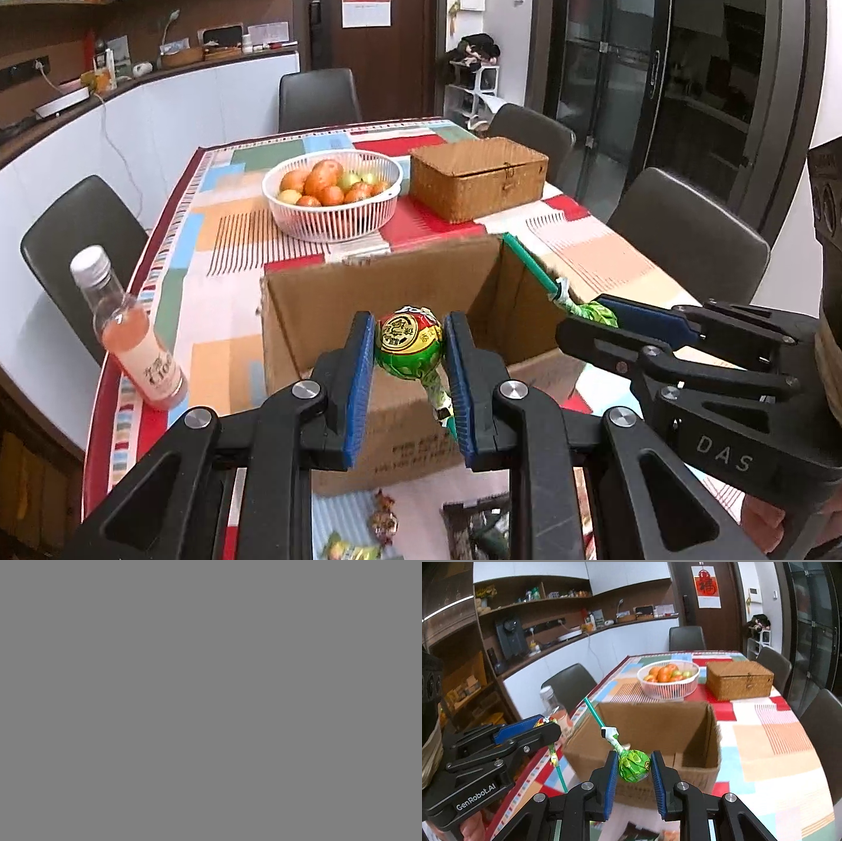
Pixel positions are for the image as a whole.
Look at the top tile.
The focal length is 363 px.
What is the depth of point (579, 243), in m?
0.588
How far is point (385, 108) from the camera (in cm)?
250.1
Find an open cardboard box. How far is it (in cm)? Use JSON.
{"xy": [319, 302], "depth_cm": 31.2}
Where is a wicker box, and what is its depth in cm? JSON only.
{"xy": [478, 178], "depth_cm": 61.4}
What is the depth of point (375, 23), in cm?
214.0
